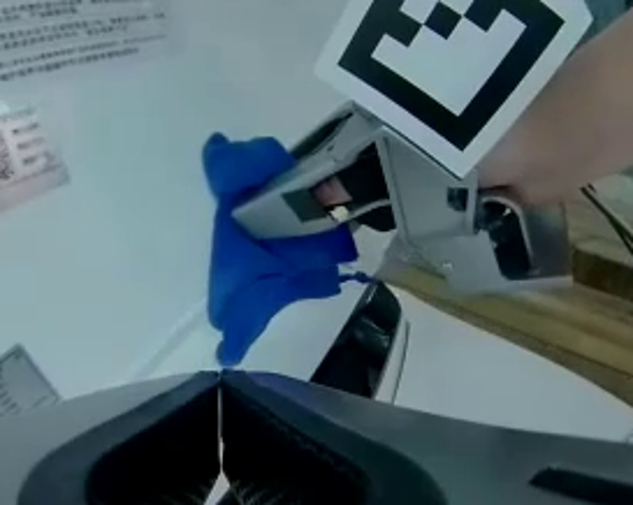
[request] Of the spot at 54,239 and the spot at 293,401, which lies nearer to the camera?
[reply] The spot at 293,401.
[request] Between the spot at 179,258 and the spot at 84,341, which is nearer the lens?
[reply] The spot at 84,341.
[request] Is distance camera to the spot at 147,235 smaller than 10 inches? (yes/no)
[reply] Yes.
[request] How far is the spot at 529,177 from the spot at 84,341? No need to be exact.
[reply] 9 inches.
